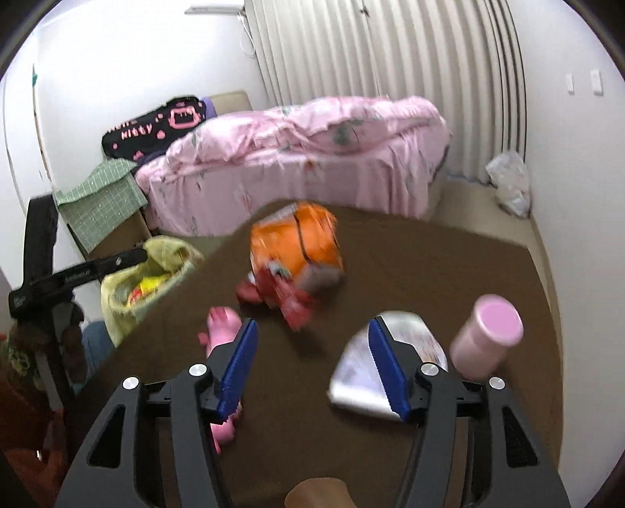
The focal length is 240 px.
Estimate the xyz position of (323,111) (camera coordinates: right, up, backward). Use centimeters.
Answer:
(2.3, 34.9, -47.5)

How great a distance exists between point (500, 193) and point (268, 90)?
8.718ft

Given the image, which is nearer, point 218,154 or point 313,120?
point 313,120

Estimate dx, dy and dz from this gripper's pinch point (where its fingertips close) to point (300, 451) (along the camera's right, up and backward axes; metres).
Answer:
(-0.011, -0.115, -0.022)

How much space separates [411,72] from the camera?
1.457 meters

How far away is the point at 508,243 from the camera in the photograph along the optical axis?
0.333 m

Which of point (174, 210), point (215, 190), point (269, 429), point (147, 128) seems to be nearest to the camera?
point (269, 429)

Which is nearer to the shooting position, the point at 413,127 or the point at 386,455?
the point at 386,455

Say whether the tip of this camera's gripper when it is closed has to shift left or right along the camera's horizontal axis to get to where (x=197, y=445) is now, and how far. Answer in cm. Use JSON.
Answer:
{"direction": "left", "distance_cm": 3.0}

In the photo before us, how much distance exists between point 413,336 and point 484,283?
18.1 cm

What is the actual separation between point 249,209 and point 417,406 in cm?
80.2

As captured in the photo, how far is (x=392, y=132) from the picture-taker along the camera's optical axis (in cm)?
53.0

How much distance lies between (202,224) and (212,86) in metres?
1.898

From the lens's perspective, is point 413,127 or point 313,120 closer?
point 313,120

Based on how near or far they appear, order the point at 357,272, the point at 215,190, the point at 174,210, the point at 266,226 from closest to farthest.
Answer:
the point at 357,272, the point at 266,226, the point at 215,190, the point at 174,210

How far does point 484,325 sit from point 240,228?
0.410m

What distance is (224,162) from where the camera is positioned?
2.394 feet

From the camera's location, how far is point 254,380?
208mm

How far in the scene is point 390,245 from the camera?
357mm

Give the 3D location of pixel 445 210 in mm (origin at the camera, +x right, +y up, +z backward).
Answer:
(869, 353, -1401)

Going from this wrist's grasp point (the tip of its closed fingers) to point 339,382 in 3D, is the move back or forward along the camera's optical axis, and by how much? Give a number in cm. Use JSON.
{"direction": "forward", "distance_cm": 5.6}

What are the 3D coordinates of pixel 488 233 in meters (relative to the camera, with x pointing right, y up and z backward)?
(1.026, 0.173, -1.135)

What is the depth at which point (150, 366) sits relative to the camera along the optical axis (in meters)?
0.215

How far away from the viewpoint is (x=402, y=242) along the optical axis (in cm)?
36.2

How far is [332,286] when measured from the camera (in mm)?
301

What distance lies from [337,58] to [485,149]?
1.616 m

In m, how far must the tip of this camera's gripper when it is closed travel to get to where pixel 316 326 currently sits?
0.130
